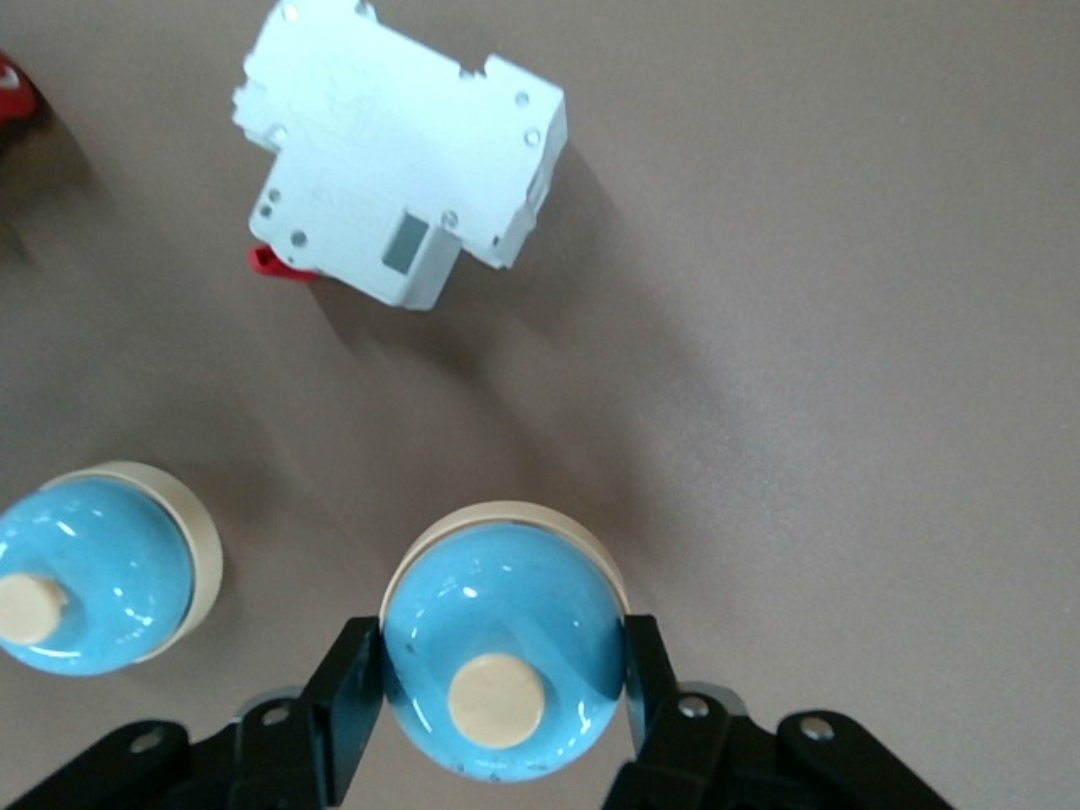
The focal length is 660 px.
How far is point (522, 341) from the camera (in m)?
0.20
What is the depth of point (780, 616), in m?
0.20
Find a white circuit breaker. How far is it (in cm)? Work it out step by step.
Location: (417, 159)
Edge pixels: (339, 276), (426, 48)
Span in pixels = sqrt((426 - 339)^2 + (276 - 48)^2) = 244 px
Actual span: about 6.0 cm
Depth = focal length * actual span / span in pixels = 660 * 6.0 / 244 = 16.2 cm
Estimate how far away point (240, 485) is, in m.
0.21
